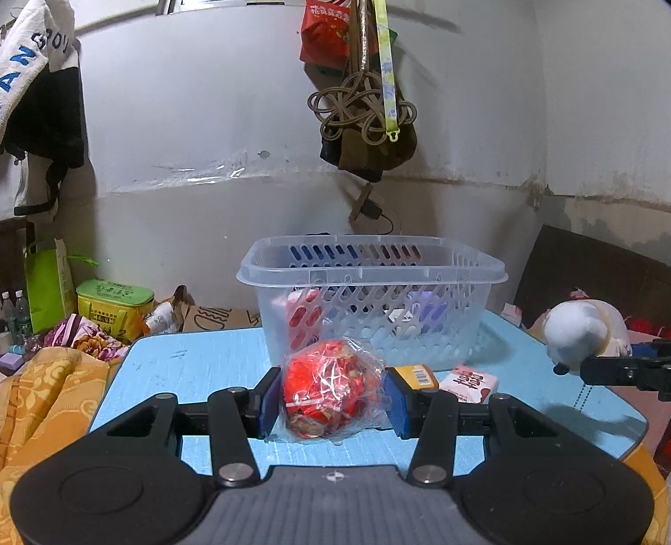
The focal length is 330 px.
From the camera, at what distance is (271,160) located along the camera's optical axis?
1.015 metres

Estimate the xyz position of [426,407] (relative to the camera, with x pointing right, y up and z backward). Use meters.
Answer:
(0.031, -0.046, -0.102)

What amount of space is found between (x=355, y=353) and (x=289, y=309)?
175mm

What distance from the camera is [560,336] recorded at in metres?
0.161

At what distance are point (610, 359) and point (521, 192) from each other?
1.307 meters

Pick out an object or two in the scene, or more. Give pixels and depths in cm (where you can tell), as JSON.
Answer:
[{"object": "orange bottle", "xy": [416, 376]}, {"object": "clear plastic basket", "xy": [372, 275]}, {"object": "blue table", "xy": [192, 367], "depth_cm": 34.8}, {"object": "pink box", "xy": [468, 384], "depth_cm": 28.1}, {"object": "plush", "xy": [582, 332], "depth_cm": 15.1}]

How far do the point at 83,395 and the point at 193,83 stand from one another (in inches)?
38.49

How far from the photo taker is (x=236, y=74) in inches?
36.03

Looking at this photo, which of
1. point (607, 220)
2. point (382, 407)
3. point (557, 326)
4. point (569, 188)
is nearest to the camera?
point (382, 407)

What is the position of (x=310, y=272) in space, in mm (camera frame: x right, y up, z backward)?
(-21, 0, -284)

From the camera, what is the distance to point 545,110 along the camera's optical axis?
3.747 feet

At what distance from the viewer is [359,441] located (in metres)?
0.248

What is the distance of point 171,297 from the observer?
40.49 inches

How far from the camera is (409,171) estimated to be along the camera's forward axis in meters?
1.106

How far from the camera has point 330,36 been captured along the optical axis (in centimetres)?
76.6

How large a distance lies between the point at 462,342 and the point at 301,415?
27.6cm

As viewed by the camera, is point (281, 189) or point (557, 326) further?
point (281, 189)

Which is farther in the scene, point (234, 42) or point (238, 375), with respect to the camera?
point (234, 42)
